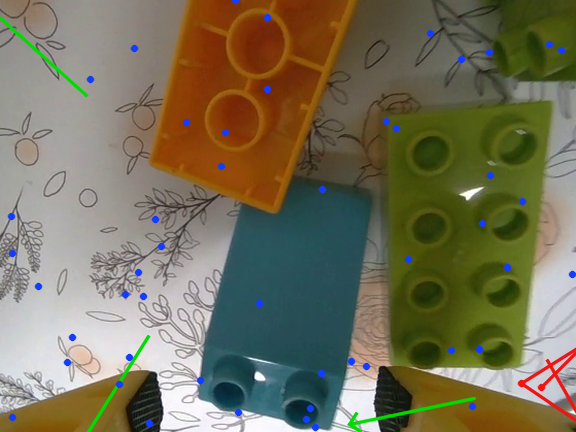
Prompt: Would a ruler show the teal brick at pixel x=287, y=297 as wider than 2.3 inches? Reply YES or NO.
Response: NO.

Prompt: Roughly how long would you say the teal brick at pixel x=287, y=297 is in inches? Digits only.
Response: 2.3

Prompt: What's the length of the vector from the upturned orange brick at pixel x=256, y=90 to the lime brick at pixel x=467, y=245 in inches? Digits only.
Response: 2.3

